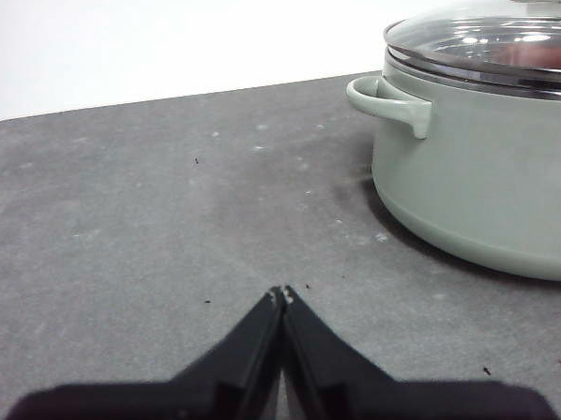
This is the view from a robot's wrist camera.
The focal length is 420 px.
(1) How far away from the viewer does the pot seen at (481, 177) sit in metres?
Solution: 0.26 m
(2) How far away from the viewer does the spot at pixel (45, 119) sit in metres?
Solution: 0.69 m
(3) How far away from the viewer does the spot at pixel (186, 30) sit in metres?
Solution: 0.71 m
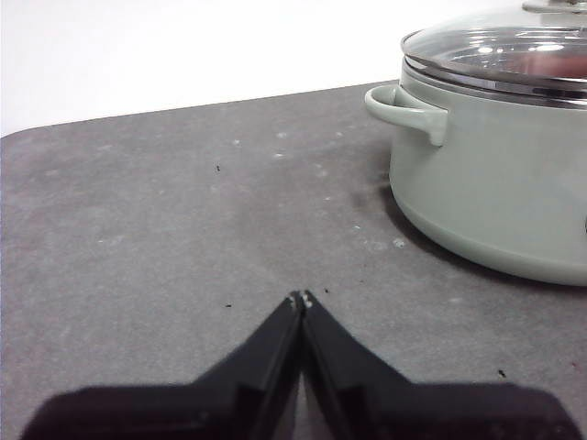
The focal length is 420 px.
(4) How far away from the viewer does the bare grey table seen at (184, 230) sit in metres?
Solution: 0.40 m
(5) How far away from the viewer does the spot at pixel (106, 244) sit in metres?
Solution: 0.38 m
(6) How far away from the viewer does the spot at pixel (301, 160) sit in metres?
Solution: 0.52 m
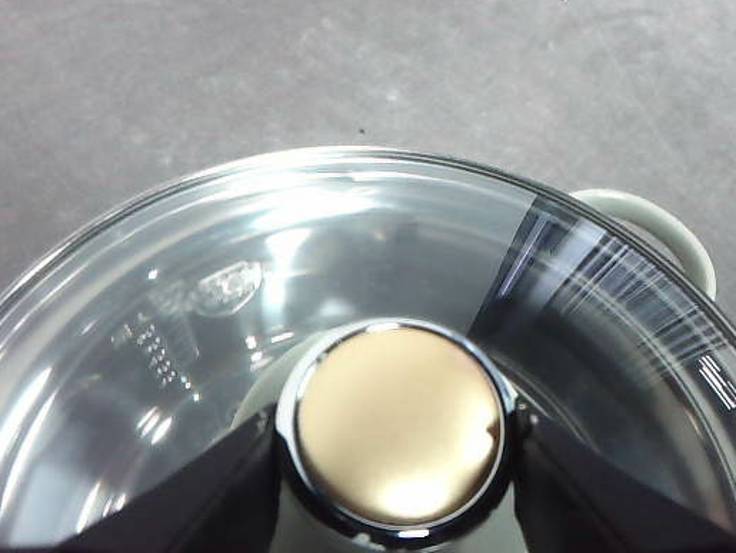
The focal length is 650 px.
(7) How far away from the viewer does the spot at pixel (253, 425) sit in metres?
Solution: 0.12 m
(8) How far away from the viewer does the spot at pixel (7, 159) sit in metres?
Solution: 0.39 m
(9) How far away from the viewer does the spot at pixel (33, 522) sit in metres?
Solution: 0.18 m
